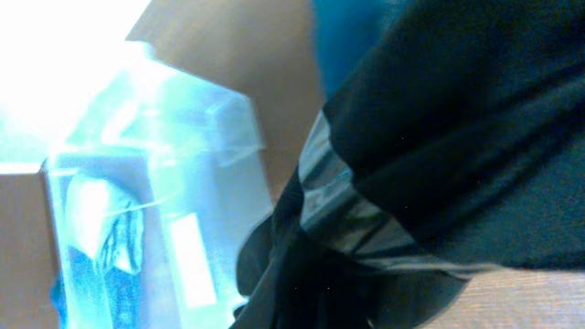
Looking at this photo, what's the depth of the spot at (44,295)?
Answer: That's 33.9 inches.
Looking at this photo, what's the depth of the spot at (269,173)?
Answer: That's 13.1 inches.
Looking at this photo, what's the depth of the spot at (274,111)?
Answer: That's 12.9 inches.
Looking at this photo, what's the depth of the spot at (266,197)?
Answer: That's 12.9 inches.
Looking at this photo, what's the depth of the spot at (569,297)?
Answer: That's 7.2 inches.
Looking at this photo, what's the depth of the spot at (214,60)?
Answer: That's 15.4 inches.
